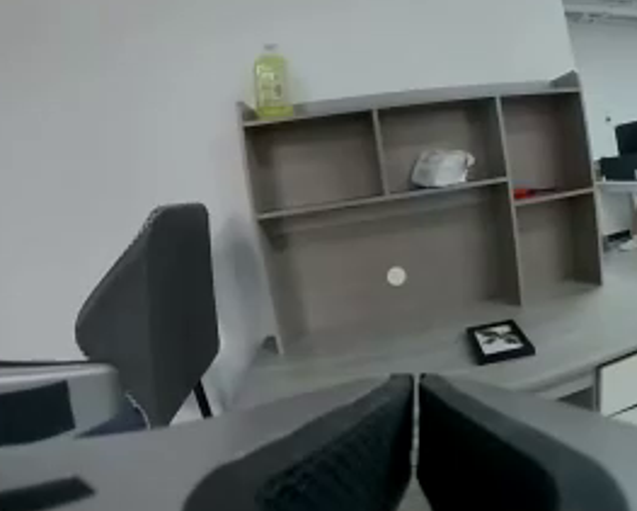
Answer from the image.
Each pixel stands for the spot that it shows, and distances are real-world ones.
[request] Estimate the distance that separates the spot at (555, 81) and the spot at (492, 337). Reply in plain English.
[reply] About 28.8 inches apart.
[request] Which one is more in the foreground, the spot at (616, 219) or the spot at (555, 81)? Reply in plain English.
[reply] Closer: the spot at (555, 81)
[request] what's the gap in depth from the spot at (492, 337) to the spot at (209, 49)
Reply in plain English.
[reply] Just about 7.8 inches.
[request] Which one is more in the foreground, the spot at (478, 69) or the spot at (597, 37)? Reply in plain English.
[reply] Closer: the spot at (478, 69)
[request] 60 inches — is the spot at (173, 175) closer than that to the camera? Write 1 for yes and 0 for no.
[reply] 1
